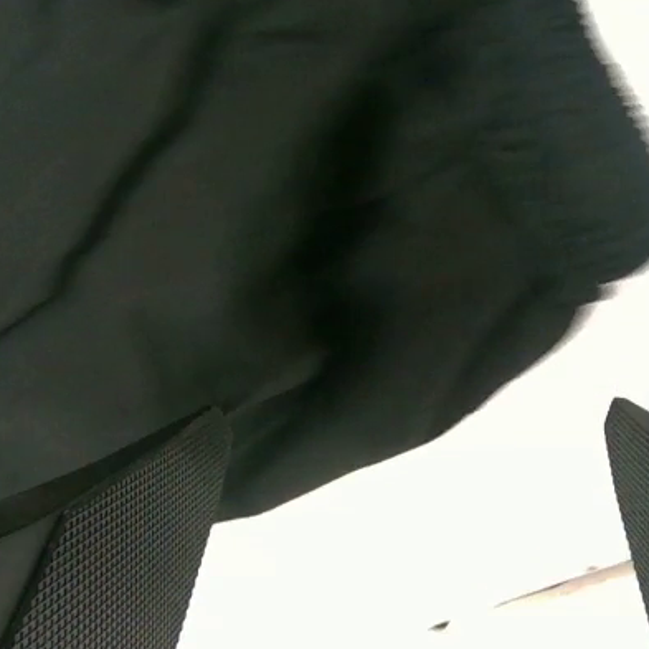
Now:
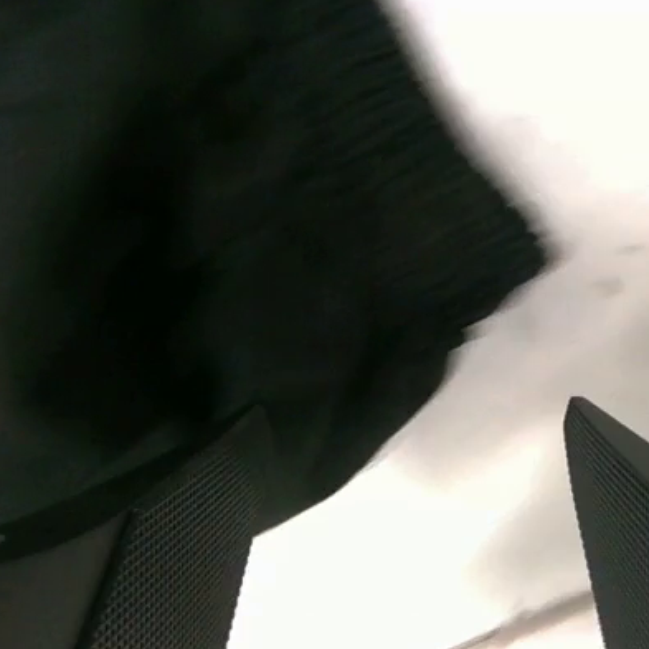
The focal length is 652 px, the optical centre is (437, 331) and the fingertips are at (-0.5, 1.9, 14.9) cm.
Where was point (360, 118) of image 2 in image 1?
[544, 82]
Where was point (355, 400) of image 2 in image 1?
[499, 339]
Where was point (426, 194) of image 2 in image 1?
[592, 157]
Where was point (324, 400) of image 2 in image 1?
[464, 339]
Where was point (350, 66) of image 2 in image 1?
[539, 34]
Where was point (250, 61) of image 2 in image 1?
[465, 14]
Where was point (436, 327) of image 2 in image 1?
[584, 279]
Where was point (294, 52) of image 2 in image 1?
[500, 10]
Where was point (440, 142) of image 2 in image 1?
[613, 111]
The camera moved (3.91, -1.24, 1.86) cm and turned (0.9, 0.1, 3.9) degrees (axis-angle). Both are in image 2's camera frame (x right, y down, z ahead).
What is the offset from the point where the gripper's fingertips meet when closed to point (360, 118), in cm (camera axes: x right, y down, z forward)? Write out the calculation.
Match in image 1: (544, 82)
Lens distortion: small
Corrected for the turn = (544, 82) rotated by (-0.9, -0.1, -3.9) degrees = (525, 87)
Disparity in x = 525 − 360 = 165 px
Pixels from centre = 525 − 437 = 88 px
Depth = (focal length × move right − pixels from centre × move ahead) / disparity = (652 × 3.91 − 88 × 1.86) / 165 = (2549.32 − 163.68) / 165 = 2385.64 / 165 = 14.5 cm
Right of the camera = (x − centre x) × depth / focal length = (360 − 437) × 14.5 / 652 = -1.7 cm
Down from the camera = (y − centre y) × depth / focal length = (118 − 331) × 14.5 / 652 = -4.7 cm
From the fingertips = (right, down, depth) − fingertips = (-1.7, -4.7, 14.5) − (-0.5, 1.9, 14.9) = (-1.2, -6.6, -0.4) cm
Between the fingers? no
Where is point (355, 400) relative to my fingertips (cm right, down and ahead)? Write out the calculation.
Match in image 1: (499, 339)
Lens distortion: small
Corrected for the turn = (499, 339) rotated by (-0.9, -0.1, -3.9) degrees = (499, 345)
Disparity in x = 499 − 355 = 144 px
Pixels from centre = 499 − 437 = 62 px
Depth = (focal length × move right − pixels from centre × move ahead) / disparity = (652 × 3.91 − 62 × 1.86) / 144 = (2549.32 − 115.32) / 144 = 2434 / 144 = 16.9 cm
Right of the camera = (x − centre x) × depth / focal length = (355 − 437) × 16.9 / 652 = -2.1 cm
Down from the camera = (y − centre y) × depth / focal length = (400 − 331) × 16.9 / 652 = 1.8 cm
From the fingertips = (right, down, depth) − fingertips = (-2.1, 1.8, 16.9) − (-0.5, 1.9, 14.9) = (-1.6, -0.1, 2.0) cm
Between the fingers? maybe
